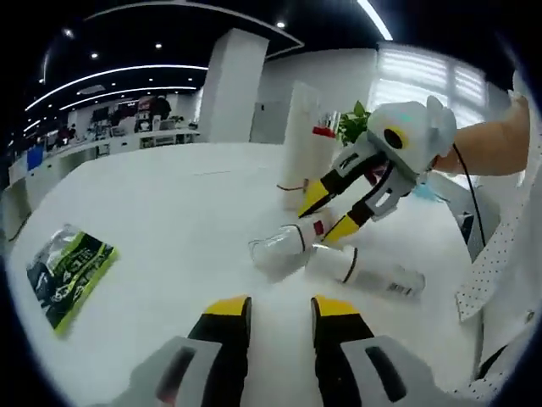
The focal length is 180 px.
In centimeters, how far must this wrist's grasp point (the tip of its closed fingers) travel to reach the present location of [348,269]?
6.4

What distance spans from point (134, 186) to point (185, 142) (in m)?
2.878

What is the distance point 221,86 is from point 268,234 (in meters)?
2.662

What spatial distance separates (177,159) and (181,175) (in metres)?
0.173

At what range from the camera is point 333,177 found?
0.196 m

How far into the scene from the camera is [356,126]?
799 millimetres

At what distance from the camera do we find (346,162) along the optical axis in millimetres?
196

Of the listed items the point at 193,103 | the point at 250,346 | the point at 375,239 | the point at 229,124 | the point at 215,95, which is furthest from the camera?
the point at 193,103

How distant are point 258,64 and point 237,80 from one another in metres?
0.471

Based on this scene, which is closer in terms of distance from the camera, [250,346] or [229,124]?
[250,346]

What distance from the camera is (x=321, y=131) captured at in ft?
0.800

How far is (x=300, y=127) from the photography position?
8.70 inches

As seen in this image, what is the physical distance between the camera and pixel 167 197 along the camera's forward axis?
23.8 cm

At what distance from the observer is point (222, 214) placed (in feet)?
0.731

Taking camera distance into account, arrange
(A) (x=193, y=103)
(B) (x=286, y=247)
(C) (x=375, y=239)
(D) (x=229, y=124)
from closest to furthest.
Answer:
(B) (x=286, y=247), (C) (x=375, y=239), (D) (x=229, y=124), (A) (x=193, y=103)

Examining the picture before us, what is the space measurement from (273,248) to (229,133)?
271.2 cm

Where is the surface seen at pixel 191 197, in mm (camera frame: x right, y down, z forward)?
(-133, -25, 251)

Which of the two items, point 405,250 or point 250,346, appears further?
point 405,250

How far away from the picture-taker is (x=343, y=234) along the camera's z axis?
0.610ft

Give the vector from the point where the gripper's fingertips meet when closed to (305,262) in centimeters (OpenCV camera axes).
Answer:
(2.8, -0.4, 4.5)

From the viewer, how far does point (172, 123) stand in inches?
91.53

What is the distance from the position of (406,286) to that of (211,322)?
15.8 centimetres

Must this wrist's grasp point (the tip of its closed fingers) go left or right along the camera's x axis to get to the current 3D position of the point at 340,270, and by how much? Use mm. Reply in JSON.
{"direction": "right", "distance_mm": 56}

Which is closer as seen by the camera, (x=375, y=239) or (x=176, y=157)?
(x=375, y=239)

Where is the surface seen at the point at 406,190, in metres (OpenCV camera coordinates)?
(0.141, -0.027, 0.160)

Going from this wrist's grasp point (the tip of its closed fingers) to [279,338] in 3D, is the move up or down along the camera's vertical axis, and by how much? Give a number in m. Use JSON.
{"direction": "down", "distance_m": 0.029}

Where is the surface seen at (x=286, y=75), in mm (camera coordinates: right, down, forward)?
(136, -2465, 2492)
